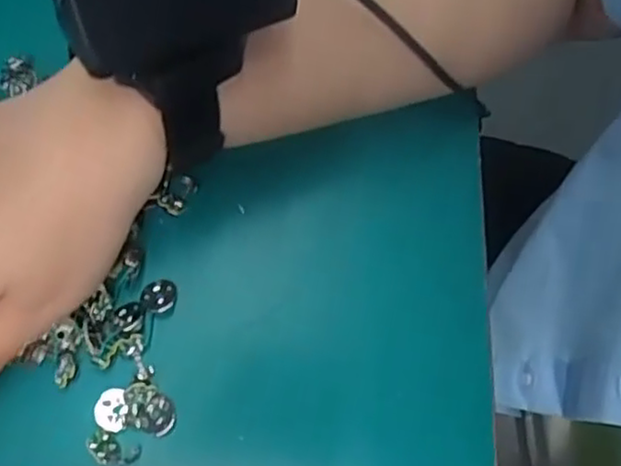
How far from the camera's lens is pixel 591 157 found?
316mm

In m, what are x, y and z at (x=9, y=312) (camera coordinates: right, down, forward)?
(-0.101, 0.027, 0.228)

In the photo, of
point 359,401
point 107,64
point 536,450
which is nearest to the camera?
point 107,64

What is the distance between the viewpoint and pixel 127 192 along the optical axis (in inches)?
9.32

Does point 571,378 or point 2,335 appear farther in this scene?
point 571,378

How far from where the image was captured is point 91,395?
0.870 feet

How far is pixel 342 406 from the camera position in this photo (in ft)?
1.28

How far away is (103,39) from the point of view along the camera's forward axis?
0.19m

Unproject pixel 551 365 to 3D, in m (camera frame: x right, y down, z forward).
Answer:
(0.107, 0.059, 0.313)

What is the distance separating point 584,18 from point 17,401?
0.943 ft

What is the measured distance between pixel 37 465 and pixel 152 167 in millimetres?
123

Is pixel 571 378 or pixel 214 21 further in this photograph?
pixel 571 378

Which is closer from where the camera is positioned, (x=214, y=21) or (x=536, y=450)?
(x=214, y=21)

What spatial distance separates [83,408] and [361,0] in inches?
7.24

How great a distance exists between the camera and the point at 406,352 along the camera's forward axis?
40.4cm

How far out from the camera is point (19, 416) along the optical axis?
0.858 ft

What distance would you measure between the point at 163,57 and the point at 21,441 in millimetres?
159

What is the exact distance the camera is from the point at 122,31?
0.635 ft

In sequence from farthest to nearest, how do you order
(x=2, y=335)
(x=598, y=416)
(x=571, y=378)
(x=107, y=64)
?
1. (x=571, y=378)
2. (x=598, y=416)
3. (x=2, y=335)
4. (x=107, y=64)

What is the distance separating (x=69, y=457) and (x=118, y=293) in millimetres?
65

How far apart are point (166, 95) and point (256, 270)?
0.16 m

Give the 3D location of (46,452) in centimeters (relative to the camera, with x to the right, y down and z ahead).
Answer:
(-10.1, 8.4, 26.0)

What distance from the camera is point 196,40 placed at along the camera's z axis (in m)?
0.21
